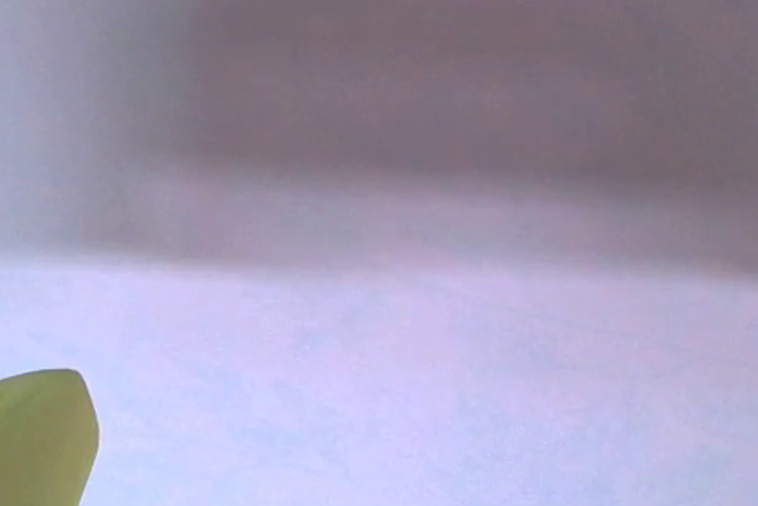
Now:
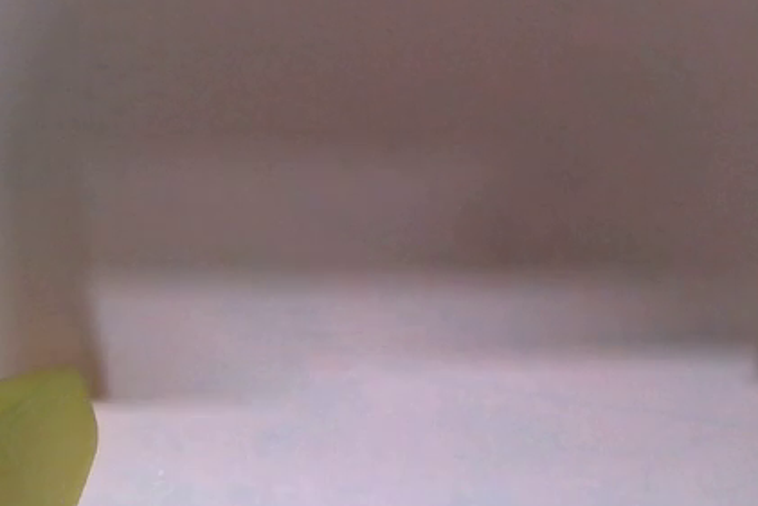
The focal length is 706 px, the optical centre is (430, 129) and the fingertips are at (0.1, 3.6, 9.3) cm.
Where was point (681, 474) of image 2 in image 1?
[662, 396]
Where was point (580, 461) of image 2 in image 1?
[571, 377]
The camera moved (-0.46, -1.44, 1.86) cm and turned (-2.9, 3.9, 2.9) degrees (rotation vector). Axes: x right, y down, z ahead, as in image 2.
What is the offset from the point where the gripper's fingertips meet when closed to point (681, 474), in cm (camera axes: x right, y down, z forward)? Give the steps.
Same point in image 1: (662, 396)
Lens distortion: small
Corrected for the turn = (662, 396) rotated by (2.9, -3.9, -2.9) degrees = (618, 341)
Parallax in y = 341 − 474 = -133 px
Pixels from centre = 341 − 129 = 212 px
Depth = (focal length × move down − pixels from centre × move ahead) ÷ parallax = (706 × (-1.44) − 212 × 1.86) ÷ (-133) = (-1016.64 − 394.32) ÷ (-133) = -1410.96 ÷ (-133) = 10.6 cm
Right of the camera = (x − centre x) × depth ÷ focal length = (681 − 430) × 10.6 ÷ 706 = 3.8 cm
Down from the camera = (y − centre y) × depth ÷ focal length = (474 − 129) × 10.6 ÷ 706 = 5.2 cm
Offset = (right, down, depth) − fingertips = (3.8, 5.2, 10.6) − (0.1, 3.6, 9.3) = (3.7, 1.6, 1.3) cm
If I closed now, would that point be between the fingertips? no
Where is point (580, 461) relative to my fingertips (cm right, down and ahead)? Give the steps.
Same point in image 1: (571, 377)
Lens distortion: small
Corrected for the turn = (571, 377) rotated by (2.9, -3.9, -2.9) degrees = (531, 329)
Parallax in y = 329 − 461 = -132 px
Pixels from centre = 329 − 129 = 200 px
Depth = (focal length × move down − pixels from centre × move ahead) ÷ parallax = (706 × (-1.44) − 200 × 1.86) ÷ (-132) = (-1016.64 − 372) ÷ (-132) = -1388.64 ÷ (-132) = 10.5 cm
Right of the camera = (x − centre x) × depth ÷ focal length = (580 − 430) × 10.5 ÷ 706 = 2.2 cm
Down from the camera = (y − centre y) × depth ÷ focal length = (461 − 129) × 10.5 ÷ 706 = 4.9 cm
Offset = (right, down, depth) − fingertips = (2.2, 4.9, 10.5) − (0.1, 3.6, 9.3) = (2.1, 1.3, 1.2) cm
If I closed now, would that point be between the fingertips? no
